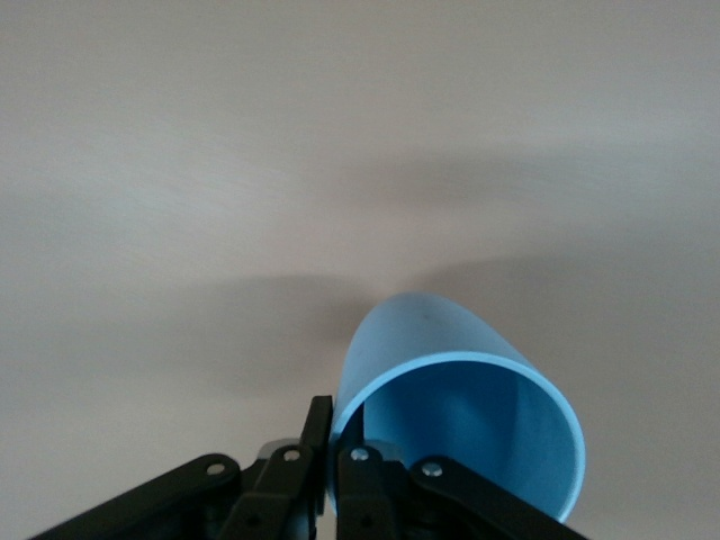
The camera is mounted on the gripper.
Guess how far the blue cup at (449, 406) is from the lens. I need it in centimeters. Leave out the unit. 22
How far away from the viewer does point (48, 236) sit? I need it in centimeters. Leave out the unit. 26
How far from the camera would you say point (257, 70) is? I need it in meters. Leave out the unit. 0.25
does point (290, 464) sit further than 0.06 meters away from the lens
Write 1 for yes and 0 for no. 1
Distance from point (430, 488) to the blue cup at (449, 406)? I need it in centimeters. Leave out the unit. 12
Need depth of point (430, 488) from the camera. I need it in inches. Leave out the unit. 4
